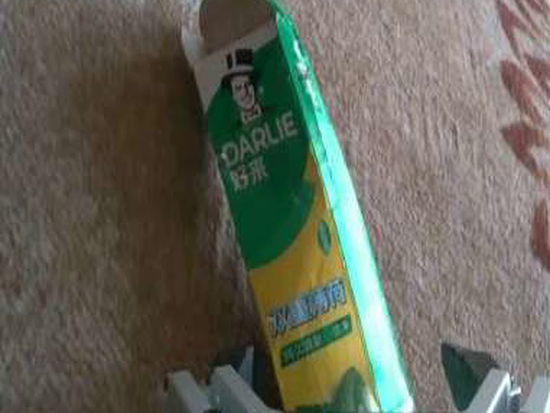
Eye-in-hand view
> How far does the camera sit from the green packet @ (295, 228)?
209 millimetres
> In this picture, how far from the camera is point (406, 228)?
276 millimetres
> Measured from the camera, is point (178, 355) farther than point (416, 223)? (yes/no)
no
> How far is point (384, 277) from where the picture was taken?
257 millimetres
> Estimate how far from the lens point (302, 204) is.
210 millimetres
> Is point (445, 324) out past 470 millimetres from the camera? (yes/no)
no
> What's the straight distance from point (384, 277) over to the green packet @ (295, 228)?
74 millimetres
